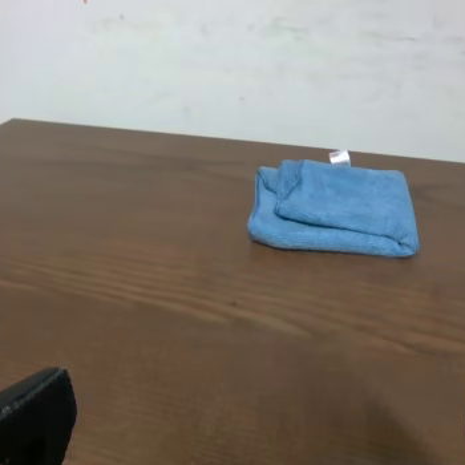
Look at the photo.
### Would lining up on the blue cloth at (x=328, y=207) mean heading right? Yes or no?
Yes.

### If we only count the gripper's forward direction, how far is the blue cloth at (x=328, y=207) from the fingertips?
318 mm.

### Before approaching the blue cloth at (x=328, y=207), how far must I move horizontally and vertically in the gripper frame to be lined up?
Right: 57 mm and down: 84 mm.

